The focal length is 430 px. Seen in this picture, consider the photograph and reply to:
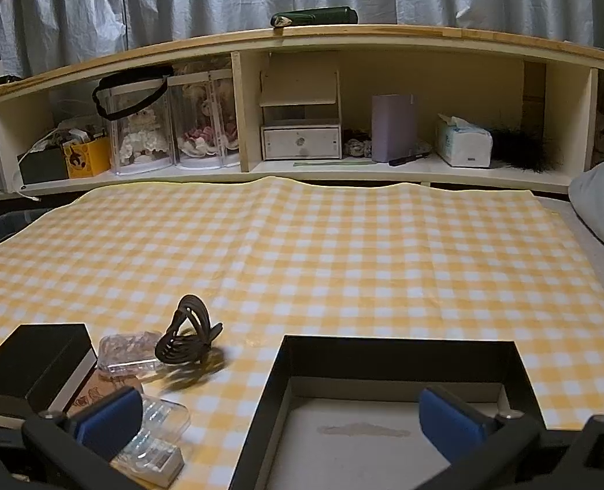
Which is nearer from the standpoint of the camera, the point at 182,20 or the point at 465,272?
the point at 465,272

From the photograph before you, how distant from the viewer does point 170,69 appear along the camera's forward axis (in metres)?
0.893

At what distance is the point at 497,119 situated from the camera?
0.936m

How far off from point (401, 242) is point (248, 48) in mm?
448

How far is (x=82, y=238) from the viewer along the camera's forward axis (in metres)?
0.662

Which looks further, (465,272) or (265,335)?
(465,272)

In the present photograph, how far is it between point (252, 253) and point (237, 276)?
58 mm

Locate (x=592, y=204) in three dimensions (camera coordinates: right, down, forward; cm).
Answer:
(49.2, -7.9, 60.8)

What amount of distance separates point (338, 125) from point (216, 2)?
0.476 metres

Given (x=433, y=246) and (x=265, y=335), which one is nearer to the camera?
(x=265, y=335)

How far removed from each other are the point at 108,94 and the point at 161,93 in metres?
0.122

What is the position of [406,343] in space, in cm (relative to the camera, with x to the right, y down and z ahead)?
(8.4, 7.8, 33.2)

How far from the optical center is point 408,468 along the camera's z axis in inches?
11.17

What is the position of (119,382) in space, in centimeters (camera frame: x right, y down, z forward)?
(-17.7, 13.1, 37.5)

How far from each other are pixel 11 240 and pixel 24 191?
0.357 meters

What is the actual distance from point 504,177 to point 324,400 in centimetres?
62.5

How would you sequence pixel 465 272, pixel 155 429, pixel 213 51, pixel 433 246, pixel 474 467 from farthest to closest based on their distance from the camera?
pixel 213 51 > pixel 433 246 > pixel 465 272 > pixel 155 429 > pixel 474 467

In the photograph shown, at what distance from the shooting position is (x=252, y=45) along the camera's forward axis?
72.5 centimetres

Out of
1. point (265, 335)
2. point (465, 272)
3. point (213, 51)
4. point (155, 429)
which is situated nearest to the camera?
point (155, 429)

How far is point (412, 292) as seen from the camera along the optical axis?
0.499m

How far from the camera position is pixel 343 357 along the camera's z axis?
34.7cm

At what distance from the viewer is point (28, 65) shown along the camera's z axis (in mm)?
1105

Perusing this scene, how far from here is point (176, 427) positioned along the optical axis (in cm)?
32.9
